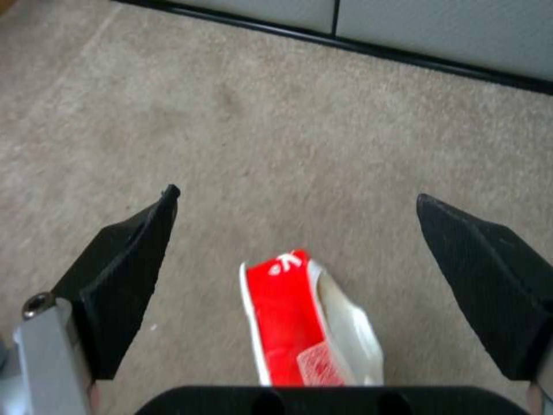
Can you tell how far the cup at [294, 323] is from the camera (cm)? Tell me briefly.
About 21.3 centimetres.

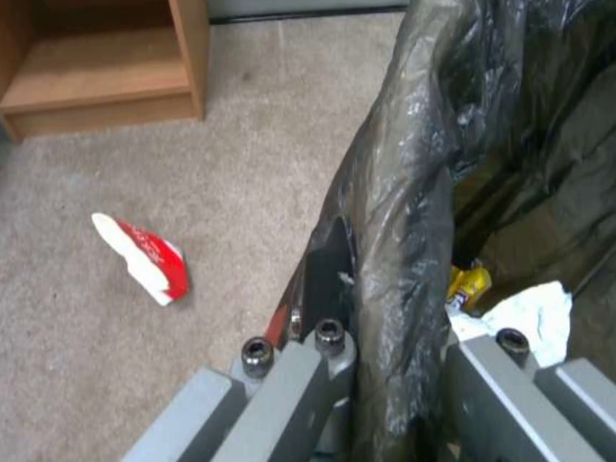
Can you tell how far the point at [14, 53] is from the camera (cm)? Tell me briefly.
About 75.3 centimetres.

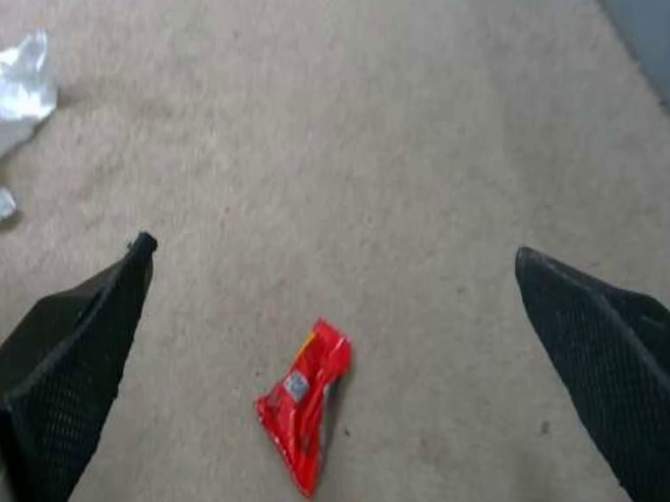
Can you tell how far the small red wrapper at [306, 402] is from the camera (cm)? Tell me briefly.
About 21.6 centimetres.

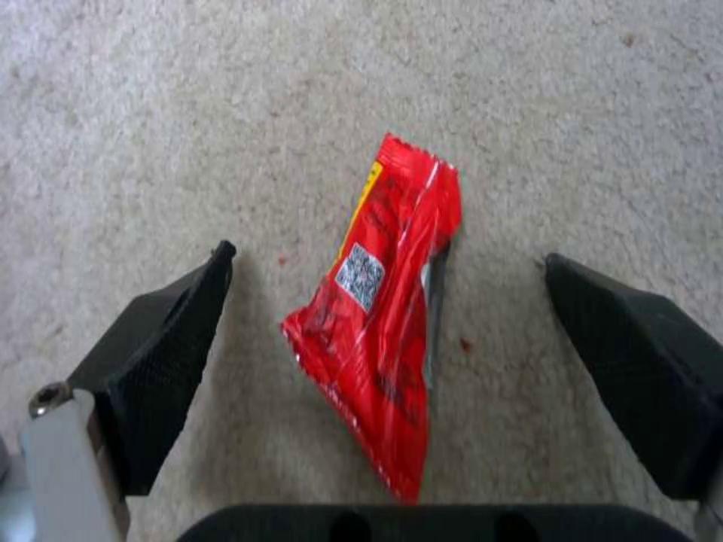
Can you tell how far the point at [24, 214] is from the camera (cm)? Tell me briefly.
About 13.2 centimetres.

